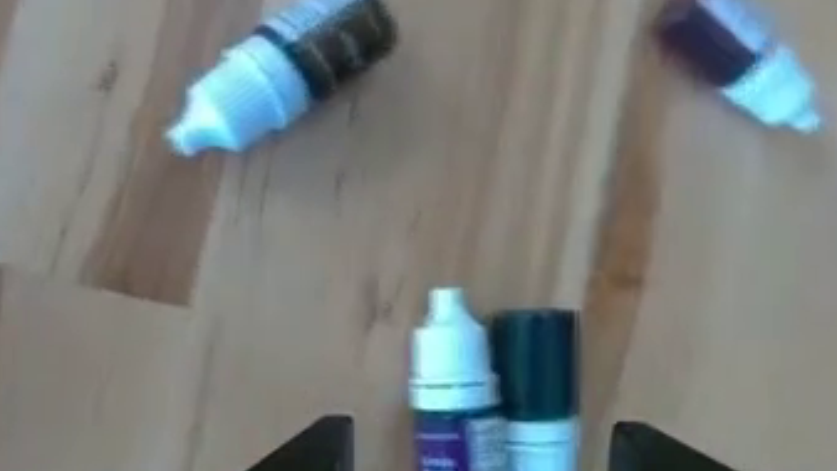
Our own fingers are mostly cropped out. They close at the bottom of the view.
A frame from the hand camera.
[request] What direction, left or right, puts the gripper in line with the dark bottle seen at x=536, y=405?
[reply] Right.
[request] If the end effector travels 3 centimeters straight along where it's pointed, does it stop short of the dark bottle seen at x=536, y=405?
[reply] Yes.
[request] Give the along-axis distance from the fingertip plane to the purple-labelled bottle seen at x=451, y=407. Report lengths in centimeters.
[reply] 5.1 centimeters.
